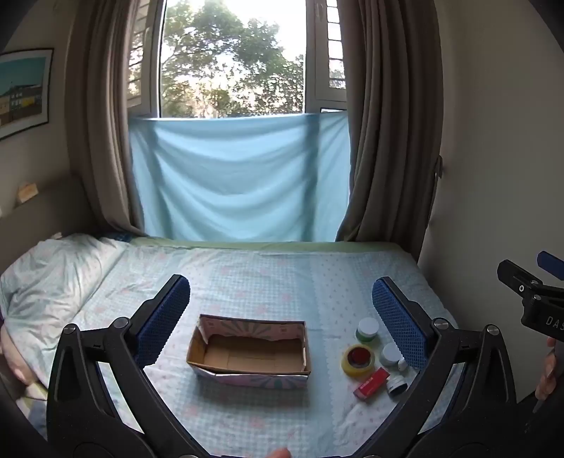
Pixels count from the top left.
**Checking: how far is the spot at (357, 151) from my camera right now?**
Approx. 92.7 cm.

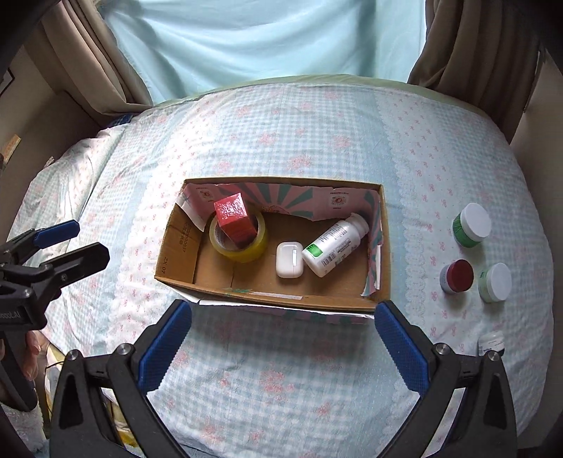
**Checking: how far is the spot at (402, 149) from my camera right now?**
Approx. 38.9 cm.

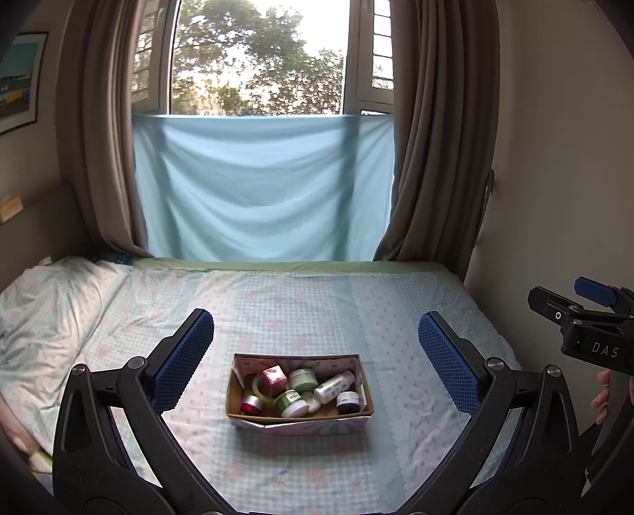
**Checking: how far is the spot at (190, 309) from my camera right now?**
Approx. 75.6 cm.

